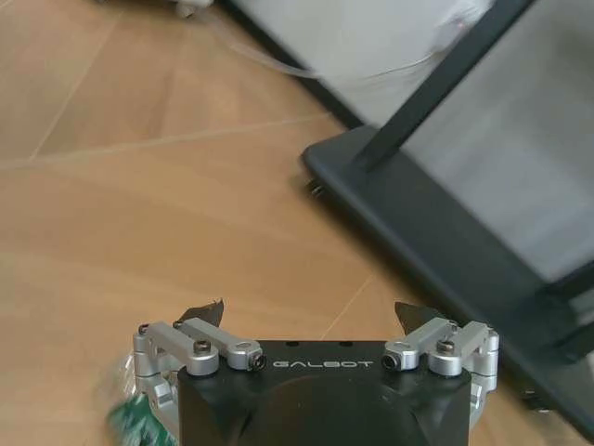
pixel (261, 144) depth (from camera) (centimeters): 75.7
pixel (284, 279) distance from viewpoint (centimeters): 53.6
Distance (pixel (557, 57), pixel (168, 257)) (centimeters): 90.2
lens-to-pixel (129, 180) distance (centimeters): 49.6
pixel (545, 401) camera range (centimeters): 57.2
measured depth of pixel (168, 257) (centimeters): 45.0
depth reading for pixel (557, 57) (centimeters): 78.6
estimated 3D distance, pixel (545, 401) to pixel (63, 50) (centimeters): 97.1
